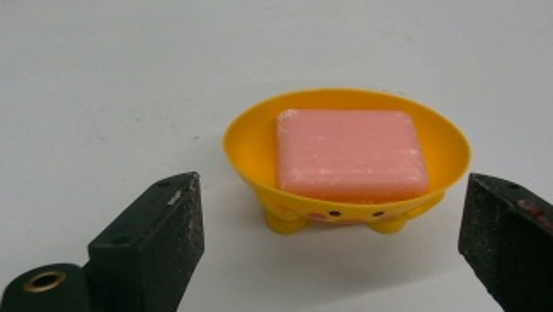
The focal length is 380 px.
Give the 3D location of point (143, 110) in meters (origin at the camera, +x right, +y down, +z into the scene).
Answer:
(-0.094, -0.032, 0.273)

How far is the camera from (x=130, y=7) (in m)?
0.342

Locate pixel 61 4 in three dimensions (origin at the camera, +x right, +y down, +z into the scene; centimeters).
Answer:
(-18.6, -13.2, 34.0)

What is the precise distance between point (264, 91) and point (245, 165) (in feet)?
0.349

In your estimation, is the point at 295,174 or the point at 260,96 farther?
the point at 260,96

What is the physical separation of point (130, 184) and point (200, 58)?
12.3 centimetres

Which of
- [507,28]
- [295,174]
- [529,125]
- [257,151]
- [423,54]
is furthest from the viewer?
[507,28]

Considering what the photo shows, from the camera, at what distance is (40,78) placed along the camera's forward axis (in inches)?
11.27

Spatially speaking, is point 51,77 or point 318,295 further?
point 51,77

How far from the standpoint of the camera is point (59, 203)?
227mm

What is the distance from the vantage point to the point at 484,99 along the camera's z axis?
0.296m

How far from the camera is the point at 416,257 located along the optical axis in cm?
21.5

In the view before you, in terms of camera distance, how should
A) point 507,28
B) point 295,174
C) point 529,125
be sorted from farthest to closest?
point 507,28 > point 529,125 > point 295,174

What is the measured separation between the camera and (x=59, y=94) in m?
0.278

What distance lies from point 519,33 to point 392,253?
27.6 cm

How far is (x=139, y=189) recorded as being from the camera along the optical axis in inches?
9.24

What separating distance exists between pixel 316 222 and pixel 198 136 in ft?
0.330

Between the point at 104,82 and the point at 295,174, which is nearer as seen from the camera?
the point at 295,174

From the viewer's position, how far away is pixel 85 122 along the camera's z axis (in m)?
0.264

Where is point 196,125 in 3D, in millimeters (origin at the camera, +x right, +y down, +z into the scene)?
(-55, -21, 266)

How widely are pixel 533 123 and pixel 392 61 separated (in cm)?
12.0

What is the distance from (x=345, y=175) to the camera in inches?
7.13

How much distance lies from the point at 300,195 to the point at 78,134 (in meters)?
0.167
